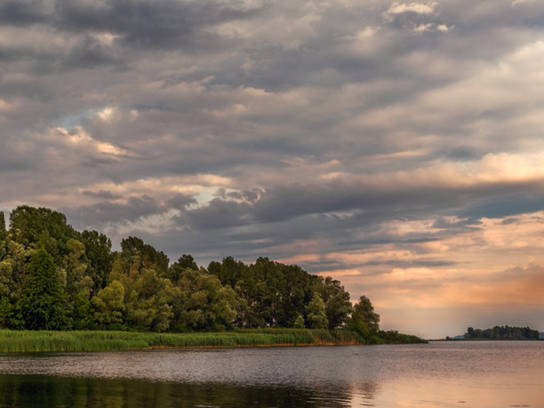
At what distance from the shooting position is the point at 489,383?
53847mm

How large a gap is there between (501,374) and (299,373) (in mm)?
21692

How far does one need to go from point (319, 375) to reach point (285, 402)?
23.9 meters

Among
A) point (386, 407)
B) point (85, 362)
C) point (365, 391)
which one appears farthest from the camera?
point (85, 362)

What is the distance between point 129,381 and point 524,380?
35187mm

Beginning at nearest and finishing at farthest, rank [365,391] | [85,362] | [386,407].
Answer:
[386,407] < [365,391] < [85,362]

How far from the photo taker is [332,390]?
4515 cm

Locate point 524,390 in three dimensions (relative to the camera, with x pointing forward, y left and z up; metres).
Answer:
(46.95, -18.84, -14.01)

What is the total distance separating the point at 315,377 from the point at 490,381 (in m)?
15.5

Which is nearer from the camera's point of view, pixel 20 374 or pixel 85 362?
pixel 20 374

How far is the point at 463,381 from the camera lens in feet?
181

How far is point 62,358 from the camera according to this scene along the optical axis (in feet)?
257

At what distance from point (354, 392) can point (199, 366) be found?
28406 mm

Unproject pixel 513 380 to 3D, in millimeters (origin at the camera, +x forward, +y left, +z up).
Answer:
(57013, -21860, -16130)

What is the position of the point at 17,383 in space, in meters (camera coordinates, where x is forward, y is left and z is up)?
(43.93, 18.32, -12.96)

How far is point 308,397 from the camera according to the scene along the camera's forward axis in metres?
40.4

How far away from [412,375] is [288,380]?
16.1 m

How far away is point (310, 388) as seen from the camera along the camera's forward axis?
151 feet

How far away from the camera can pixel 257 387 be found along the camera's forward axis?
1805 inches

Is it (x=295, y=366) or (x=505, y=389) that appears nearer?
(x=505, y=389)

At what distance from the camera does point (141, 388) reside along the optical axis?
42.8 m

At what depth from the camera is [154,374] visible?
55.8 metres
